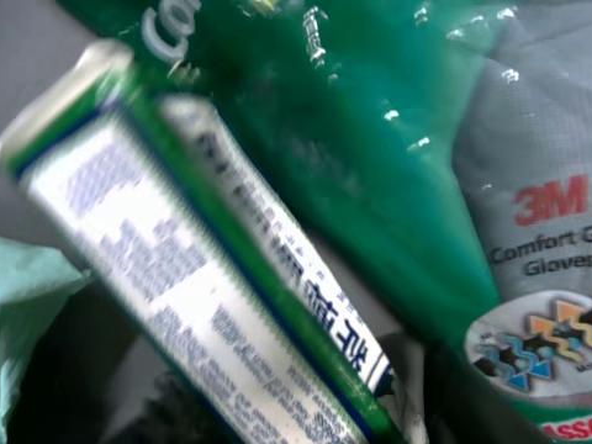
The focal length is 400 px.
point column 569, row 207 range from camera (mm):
87
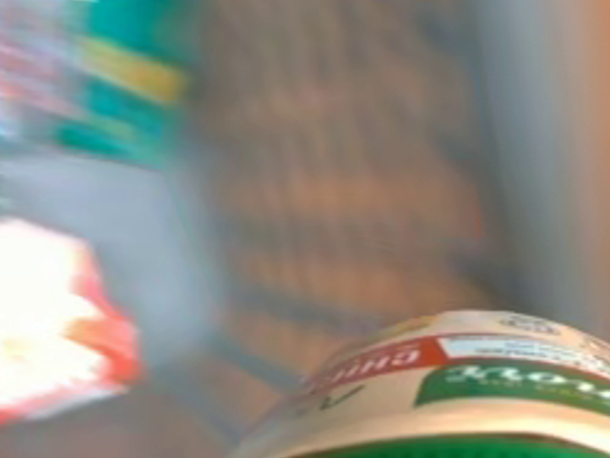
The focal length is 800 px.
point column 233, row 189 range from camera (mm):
385
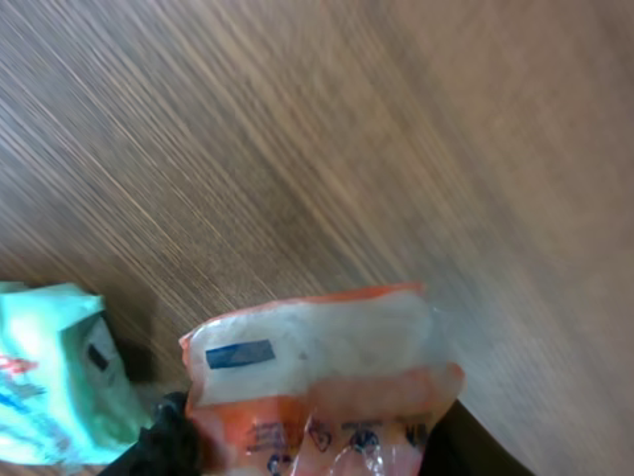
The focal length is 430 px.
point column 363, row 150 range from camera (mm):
154
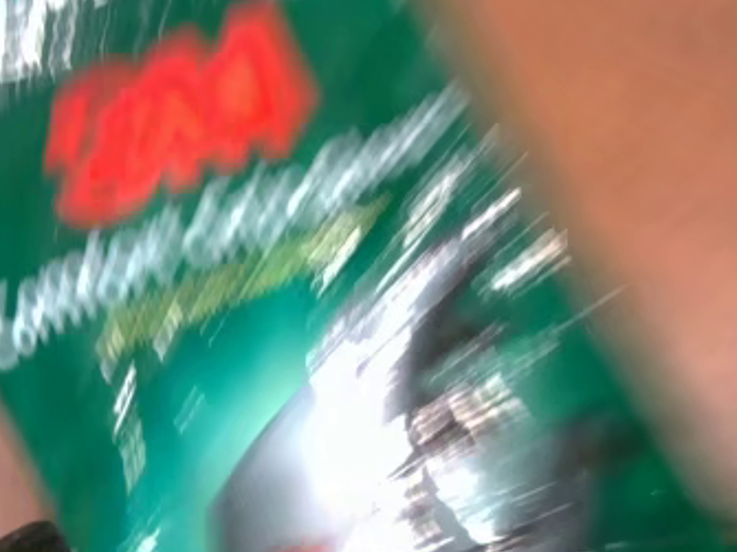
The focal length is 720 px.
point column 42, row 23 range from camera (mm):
187
